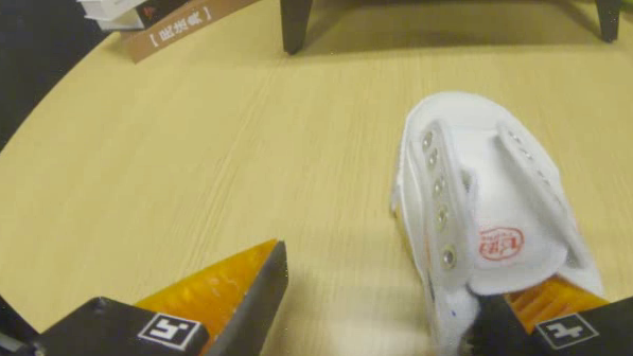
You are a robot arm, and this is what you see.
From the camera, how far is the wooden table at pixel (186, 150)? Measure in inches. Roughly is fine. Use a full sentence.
In camera coordinates, the wooden table at pixel (186, 150) has a depth of 10 in.
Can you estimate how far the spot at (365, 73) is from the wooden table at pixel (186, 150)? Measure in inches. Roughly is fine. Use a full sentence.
The estimated distance from the spot at (365, 73) to the wooden table at pixel (186, 150) is 7 in.
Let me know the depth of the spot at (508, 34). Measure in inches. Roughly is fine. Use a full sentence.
The spot at (508, 34) appears at a camera distance of 11 in.
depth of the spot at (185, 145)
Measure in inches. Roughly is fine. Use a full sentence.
The spot at (185, 145) is at a depth of 11 in.
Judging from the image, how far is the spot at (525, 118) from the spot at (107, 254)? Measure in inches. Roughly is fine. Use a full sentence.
The direct distance between the spot at (525, 118) and the spot at (107, 254) works out to 13 in.
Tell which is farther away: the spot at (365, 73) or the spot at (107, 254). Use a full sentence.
Of the spot at (365, 73) and the spot at (107, 254), the more distant from the viewpoint is the spot at (365, 73).
